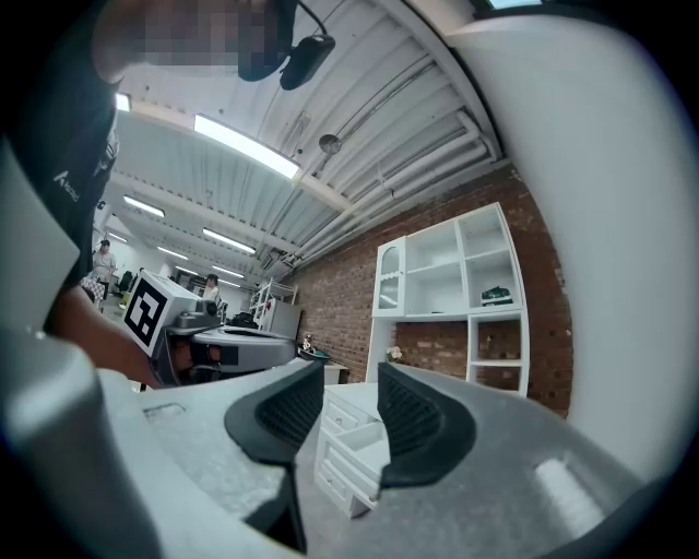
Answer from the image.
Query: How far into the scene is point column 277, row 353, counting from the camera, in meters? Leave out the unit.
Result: 0.15
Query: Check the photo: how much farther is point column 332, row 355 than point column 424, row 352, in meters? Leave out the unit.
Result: 0.93
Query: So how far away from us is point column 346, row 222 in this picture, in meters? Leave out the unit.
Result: 2.36
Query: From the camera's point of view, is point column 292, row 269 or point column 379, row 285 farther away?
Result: point column 292, row 269
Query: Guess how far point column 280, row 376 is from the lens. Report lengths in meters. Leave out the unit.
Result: 0.07
